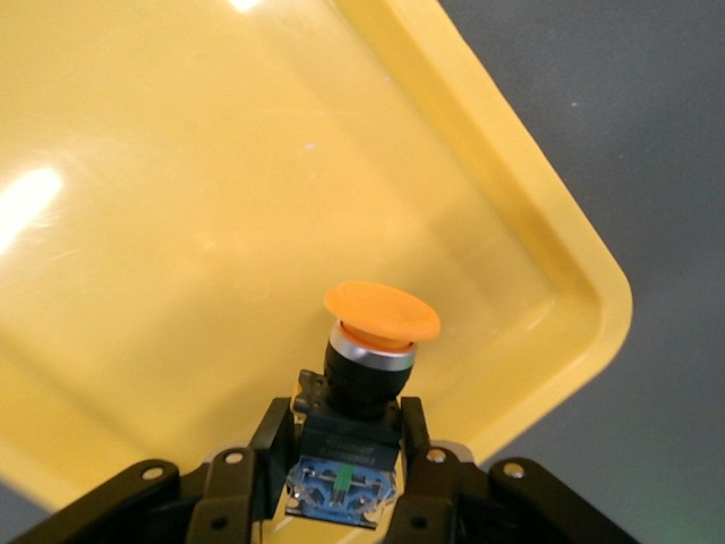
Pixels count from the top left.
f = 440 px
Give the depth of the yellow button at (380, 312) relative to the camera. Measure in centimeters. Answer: I'd say 13.4cm.
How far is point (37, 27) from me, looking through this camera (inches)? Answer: 6.6in from the camera.
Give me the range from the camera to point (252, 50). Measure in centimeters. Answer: 17.7cm.
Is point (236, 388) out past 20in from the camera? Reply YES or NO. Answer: NO
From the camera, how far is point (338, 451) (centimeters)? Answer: About 13.8cm.
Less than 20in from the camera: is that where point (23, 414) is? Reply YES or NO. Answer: YES
